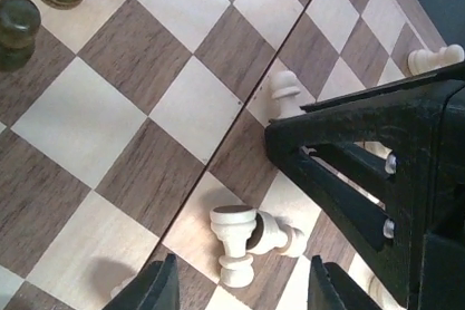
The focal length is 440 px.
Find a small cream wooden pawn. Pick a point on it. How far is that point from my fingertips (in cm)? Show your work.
Where the fingertips would meet: pixel (245, 284), depth ≈ 9.6 cm
Small cream wooden pawn: pixel (423, 60), depth ≈ 24.4 cm
Forward = object depth - fingertip depth = 24.4 - 9.6 = 14.8 cm
Right of the fingertips ≈ 10.1 cm
Down from the fingertips ≈ -7.4 cm
Total distance = sqrt(forward^2 + right^2 + down^2) = sqrt(14.8^2 + 10.1^2 + (-7.4)^2) = 19.4 cm
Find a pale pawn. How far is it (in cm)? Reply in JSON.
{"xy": [283, 83], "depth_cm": 18.6}
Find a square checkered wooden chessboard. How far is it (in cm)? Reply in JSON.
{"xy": [76, 166], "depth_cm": 13.3}
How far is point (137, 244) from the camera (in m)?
0.140
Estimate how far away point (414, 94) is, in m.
0.114
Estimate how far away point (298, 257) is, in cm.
18.2
